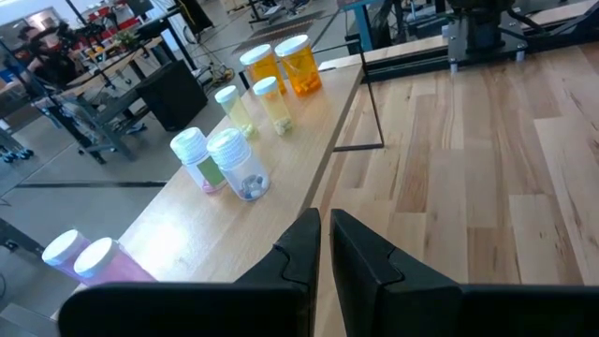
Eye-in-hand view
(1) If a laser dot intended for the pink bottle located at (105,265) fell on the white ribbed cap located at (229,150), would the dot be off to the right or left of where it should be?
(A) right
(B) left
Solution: (A) right
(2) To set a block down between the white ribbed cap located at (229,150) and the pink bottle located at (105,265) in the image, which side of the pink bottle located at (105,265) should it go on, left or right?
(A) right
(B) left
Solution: (A) right
